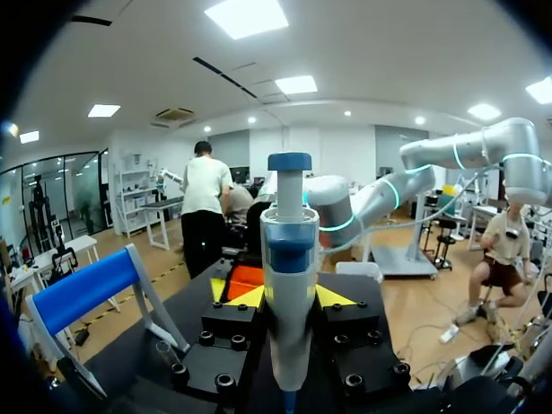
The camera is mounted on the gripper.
[request] I need to know: is the spot at pixel column 239, row 121 over 8 meters from the camera? Answer yes or no.
[reply] No
[request] i need the depth for the spot at pixel column 389, row 143
[meters] Roughly is fine. Leave out the unit.
[reply] 4.4
[request] Roughly how far is the spot at pixel column 315, row 85 from the spot at pixel column 239, row 121 in the actual scene? [meters] Roughly is fine. Leave out the unit.
[reply] 2.5
